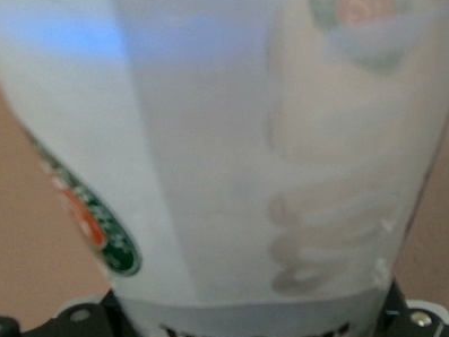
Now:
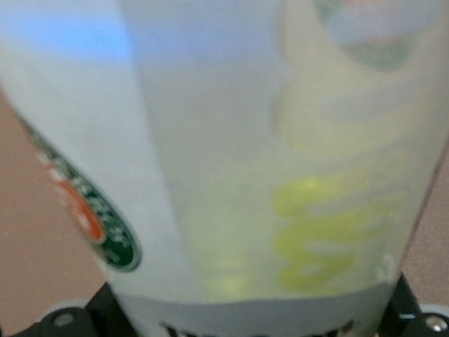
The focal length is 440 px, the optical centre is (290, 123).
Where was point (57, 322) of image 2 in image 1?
on the gripper
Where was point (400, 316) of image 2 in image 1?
on the gripper
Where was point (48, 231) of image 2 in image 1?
out of view
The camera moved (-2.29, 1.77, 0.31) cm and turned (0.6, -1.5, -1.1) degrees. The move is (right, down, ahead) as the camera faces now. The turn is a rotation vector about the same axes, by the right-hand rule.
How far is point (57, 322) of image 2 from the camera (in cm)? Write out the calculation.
Same point in image 1: it moves with the camera, so can't triangulate
Estimated depth ≈ 10.8 cm
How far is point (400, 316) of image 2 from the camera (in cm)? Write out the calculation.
Same point in image 1: it moves with the camera, so can't triangulate
Estimated depth ≈ 11.8 cm
